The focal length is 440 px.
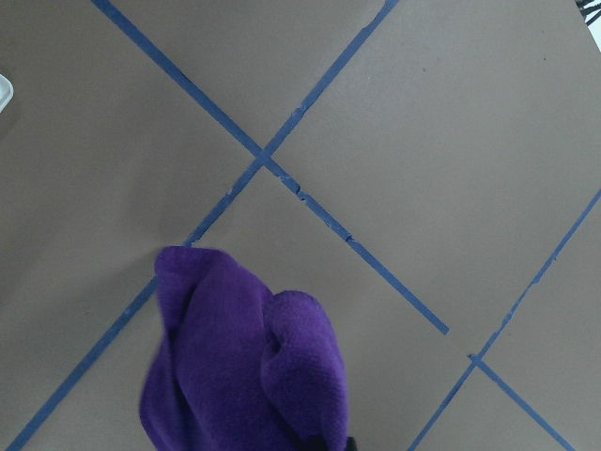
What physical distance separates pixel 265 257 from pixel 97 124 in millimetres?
188

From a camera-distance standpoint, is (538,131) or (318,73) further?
(538,131)

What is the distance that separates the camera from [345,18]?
41.5cm

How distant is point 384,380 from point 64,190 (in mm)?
396

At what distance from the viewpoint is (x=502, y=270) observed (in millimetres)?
561

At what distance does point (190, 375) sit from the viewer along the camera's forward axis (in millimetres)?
258

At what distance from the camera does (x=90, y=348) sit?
1.254 feet

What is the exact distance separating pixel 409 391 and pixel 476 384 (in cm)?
11.0

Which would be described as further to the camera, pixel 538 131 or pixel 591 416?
pixel 591 416

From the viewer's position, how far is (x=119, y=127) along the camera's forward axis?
358 millimetres

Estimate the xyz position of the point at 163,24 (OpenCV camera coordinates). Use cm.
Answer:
(-11.2, -16.6, 35.7)

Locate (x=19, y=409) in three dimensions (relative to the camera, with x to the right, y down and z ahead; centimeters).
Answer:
(-23.9, 15.4, 36.9)

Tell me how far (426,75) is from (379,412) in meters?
0.39

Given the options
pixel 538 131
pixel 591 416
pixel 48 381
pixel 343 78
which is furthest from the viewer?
pixel 591 416

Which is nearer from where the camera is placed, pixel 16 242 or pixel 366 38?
pixel 16 242

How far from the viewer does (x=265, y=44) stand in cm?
39.1

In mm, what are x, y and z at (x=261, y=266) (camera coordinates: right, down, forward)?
(-39, 38, 431)

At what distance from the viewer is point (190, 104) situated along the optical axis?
376mm

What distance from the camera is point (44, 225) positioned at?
13.81 inches

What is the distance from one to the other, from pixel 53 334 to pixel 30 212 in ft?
0.34

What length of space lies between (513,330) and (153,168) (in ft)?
1.65

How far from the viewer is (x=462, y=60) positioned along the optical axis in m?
0.48

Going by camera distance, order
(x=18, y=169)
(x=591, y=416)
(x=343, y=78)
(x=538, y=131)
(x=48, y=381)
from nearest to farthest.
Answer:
1. (x=18, y=169)
2. (x=48, y=381)
3. (x=343, y=78)
4. (x=538, y=131)
5. (x=591, y=416)
